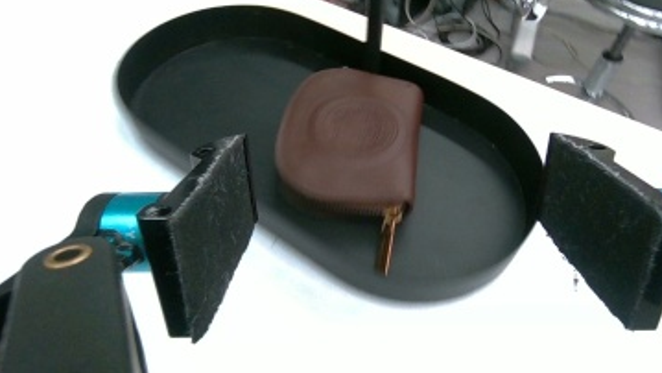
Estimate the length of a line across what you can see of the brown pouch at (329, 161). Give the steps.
Real size ≈ 8.1 cm
Edge pixels: (276, 149), (414, 181)
Size in the image = √((414 - 276)² + (181 - 149)²) = 142 px
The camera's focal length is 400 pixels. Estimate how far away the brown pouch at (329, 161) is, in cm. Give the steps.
Depth = focal length × real size / size in the image = 400 × 8.1 / 142 = 22.8 cm
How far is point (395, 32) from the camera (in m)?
0.401
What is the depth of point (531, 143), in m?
0.244
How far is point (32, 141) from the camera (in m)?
0.259
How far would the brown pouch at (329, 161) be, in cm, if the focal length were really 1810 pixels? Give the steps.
Depth = focal length × real size / size in the image = 1810 × 8.1 / 142 = 103.2 cm
